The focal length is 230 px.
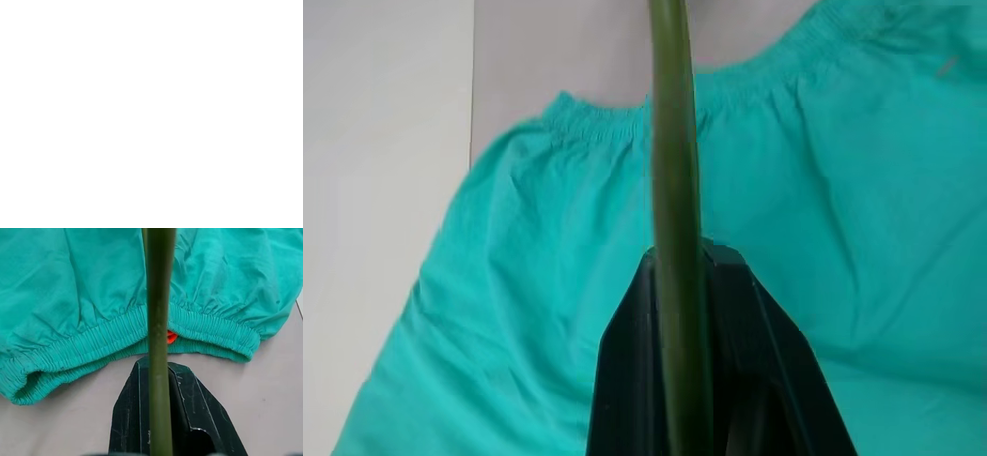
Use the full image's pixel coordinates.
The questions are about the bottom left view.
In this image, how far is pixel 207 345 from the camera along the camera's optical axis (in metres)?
0.20

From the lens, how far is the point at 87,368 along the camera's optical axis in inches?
6.51

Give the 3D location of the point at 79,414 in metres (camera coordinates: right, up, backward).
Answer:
(-0.056, -0.056, -0.175)

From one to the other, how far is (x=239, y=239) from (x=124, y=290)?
0.437 feet

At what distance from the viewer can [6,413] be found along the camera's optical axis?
0.548ft

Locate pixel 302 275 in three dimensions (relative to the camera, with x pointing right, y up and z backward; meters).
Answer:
(0.150, 0.066, -0.236)

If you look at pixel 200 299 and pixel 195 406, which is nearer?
pixel 195 406

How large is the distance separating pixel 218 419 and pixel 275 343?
20.5 cm

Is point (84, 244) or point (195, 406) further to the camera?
point (84, 244)

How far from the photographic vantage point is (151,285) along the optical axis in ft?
0.19

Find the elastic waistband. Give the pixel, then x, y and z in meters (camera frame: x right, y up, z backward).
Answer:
[104, 337], at (-0.034, 0.003, -0.166)

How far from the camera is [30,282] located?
0.618 ft

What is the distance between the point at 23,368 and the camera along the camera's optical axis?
14.6 cm

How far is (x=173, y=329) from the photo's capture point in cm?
17.5

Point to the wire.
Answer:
[159, 299]

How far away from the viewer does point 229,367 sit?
0.701ft

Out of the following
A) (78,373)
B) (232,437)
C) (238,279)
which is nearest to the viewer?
(232,437)

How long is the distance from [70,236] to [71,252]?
0.063 feet
